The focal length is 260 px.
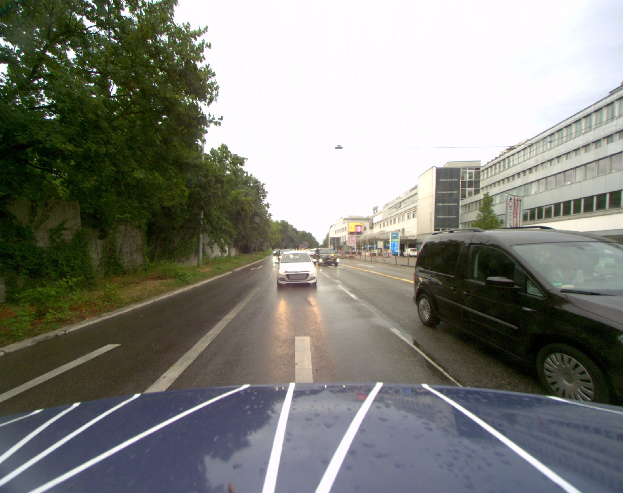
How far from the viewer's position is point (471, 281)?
12.3ft

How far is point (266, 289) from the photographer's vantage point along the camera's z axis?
432 inches

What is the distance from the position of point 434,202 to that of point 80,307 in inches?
2351

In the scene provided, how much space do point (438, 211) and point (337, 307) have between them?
55.7m

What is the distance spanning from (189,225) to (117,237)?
6.26 meters

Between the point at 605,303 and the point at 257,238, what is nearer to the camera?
the point at 605,303

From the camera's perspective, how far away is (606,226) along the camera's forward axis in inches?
1059

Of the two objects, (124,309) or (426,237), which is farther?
(426,237)

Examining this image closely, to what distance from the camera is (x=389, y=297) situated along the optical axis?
8.63 metres

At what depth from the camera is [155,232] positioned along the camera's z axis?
16564 mm

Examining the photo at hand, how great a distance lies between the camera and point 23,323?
5146mm

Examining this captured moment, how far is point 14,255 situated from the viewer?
6.72 metres

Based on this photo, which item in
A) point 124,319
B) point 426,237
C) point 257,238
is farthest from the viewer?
point 426,237

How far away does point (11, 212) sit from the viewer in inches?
275

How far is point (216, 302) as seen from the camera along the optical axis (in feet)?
27.5

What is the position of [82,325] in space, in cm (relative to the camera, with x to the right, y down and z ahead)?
(-554, 188, 577)

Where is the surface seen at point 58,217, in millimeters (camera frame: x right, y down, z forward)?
(-8354, -964, 7912)

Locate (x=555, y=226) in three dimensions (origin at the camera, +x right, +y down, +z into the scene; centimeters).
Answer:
(2849, -228, 3276)

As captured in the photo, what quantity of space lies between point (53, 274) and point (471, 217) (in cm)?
5883

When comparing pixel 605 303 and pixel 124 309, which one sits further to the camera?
pixel 124 309

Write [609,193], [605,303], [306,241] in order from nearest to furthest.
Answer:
[605,303] < [609,193] < [306,241]

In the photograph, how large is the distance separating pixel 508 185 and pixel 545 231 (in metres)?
10.4

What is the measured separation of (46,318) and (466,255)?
8.29m
